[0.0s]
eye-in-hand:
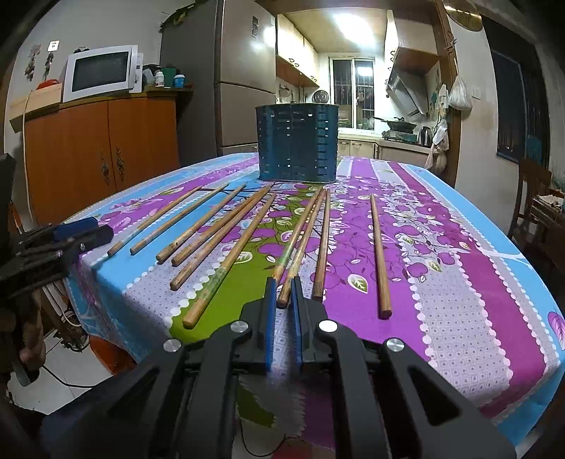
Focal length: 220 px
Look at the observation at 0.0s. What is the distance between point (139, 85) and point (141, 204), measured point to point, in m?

0.895m

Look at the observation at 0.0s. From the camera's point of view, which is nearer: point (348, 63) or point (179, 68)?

Point (179, 68)

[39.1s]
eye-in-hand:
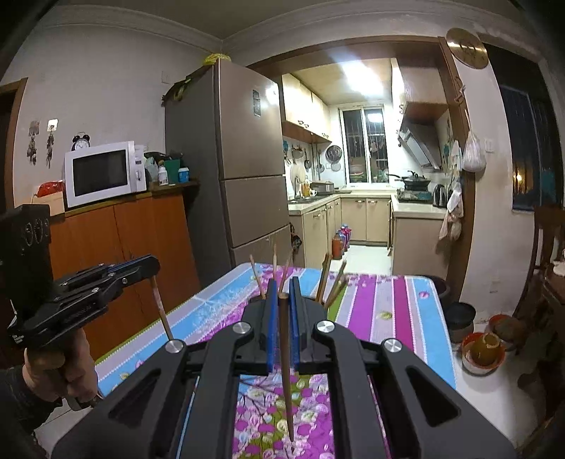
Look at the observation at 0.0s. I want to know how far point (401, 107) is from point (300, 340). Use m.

3.655m

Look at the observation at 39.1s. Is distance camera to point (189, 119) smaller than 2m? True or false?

True

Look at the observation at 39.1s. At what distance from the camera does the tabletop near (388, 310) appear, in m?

0.514m

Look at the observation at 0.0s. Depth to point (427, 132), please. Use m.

1.509m

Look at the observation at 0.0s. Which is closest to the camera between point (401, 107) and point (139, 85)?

Point (139, 85)

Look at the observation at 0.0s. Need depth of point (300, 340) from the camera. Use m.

0.076m

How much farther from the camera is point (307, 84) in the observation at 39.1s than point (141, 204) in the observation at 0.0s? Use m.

2.025m

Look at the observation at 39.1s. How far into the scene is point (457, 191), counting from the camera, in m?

1.103m

